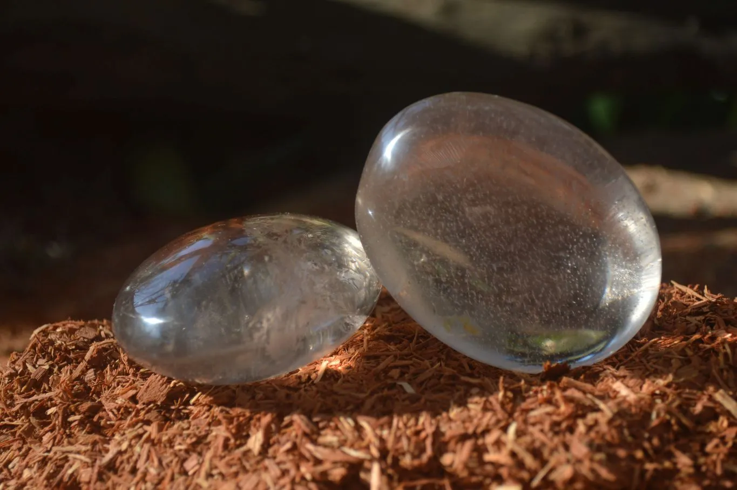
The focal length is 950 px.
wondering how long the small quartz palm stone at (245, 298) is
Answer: 5.3 cm.
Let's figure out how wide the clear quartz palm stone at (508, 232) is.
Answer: 4.9 cm.
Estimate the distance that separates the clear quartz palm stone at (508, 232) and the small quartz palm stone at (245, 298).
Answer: 5.3 cm.
